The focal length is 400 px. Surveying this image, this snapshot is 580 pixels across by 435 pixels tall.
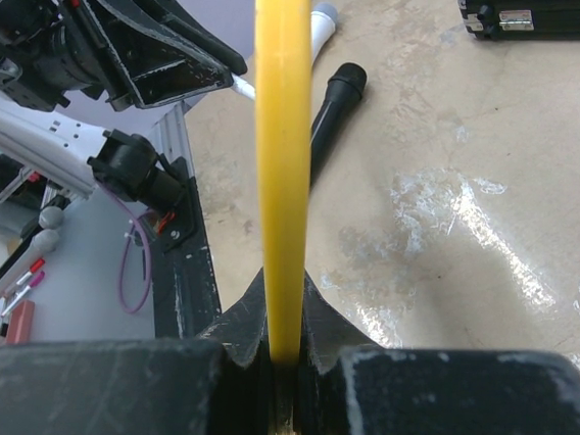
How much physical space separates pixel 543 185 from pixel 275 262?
35.7 centimetres

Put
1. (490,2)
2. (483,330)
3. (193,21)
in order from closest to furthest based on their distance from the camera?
(193,21) < (483,330) < (490,2)

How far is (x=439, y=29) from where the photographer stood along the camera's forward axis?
51.9 centimetres

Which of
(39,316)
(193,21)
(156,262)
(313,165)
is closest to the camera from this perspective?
(193,21)

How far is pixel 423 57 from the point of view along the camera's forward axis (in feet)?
1.675

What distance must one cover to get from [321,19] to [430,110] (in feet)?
0.900

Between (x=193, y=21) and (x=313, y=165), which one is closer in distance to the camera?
(x=193, y=21)

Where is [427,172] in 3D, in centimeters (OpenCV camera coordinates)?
(14.4, -4.8, 42.2)

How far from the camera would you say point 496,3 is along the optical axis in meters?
0.411

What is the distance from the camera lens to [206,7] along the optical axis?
0.747 metres

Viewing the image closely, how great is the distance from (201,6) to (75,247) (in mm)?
538

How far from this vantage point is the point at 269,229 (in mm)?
66

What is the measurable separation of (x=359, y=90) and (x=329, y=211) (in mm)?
167

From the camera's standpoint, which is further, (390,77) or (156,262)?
(156,262)

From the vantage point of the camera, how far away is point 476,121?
41.8cm

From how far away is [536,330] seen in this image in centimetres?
29.6

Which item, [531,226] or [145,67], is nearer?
[145,67]

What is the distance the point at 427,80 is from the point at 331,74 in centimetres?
16.6

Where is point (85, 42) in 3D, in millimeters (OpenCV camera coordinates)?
(-143, -122, 280)

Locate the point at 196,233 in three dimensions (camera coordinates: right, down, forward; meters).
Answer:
(-0.140, 0.024, 0.603)

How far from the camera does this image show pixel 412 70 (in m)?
0.509

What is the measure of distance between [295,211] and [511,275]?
322 mm

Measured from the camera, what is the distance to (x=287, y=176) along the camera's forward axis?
0.061 meters
